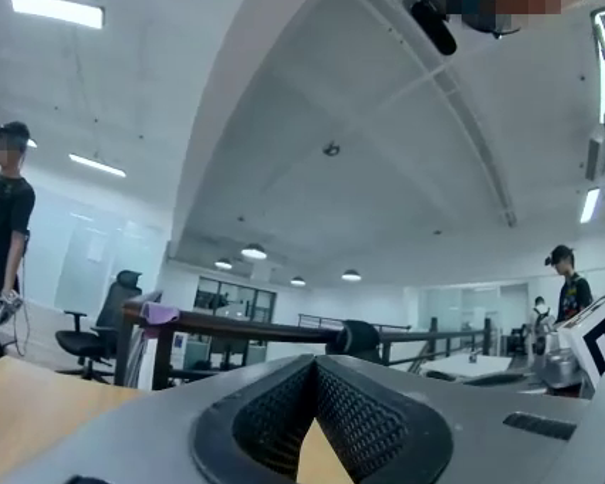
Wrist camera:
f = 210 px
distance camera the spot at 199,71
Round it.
Roughly 7 ft.
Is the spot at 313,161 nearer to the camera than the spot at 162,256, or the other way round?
The spot at 313,161 is nearer.
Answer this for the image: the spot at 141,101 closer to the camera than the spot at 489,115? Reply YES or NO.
NO
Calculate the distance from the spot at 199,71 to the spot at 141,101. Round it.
Around 4 ft.
